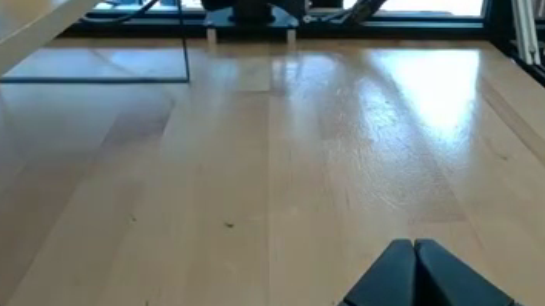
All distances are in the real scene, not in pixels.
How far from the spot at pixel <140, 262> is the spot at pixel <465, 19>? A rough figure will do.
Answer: 63cm
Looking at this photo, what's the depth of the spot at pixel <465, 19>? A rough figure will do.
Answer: 74cm
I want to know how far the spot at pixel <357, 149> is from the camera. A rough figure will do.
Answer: 44cm
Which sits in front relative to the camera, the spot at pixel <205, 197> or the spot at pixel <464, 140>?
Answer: the spot at pixel <205, 197>
